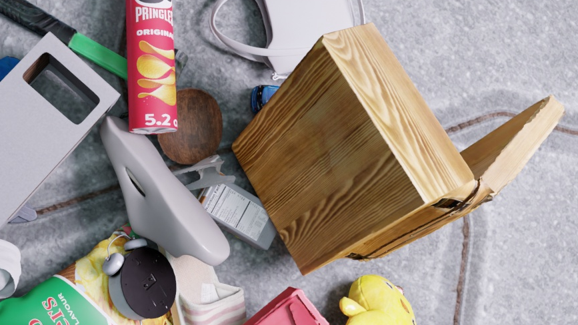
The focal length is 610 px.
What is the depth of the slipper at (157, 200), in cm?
84.3
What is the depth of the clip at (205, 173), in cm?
88.7
